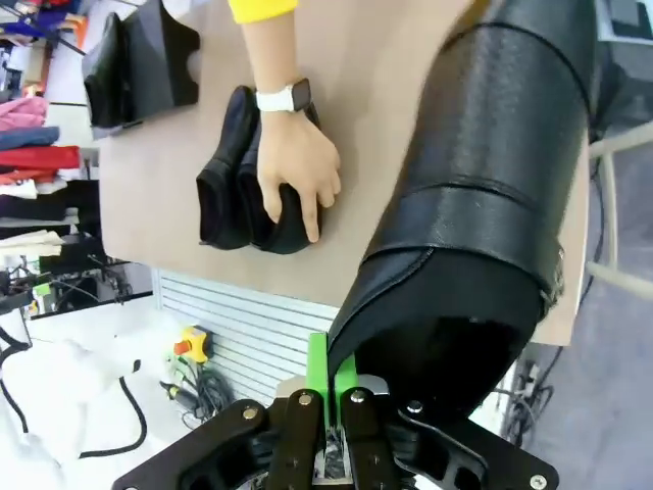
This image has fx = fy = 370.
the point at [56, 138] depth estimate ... 1583 mm
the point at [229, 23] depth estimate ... 604 mm
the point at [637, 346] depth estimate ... 930 mm
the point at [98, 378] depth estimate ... 782 mm
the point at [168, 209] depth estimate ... 779 mm
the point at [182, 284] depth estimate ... 1026 mm
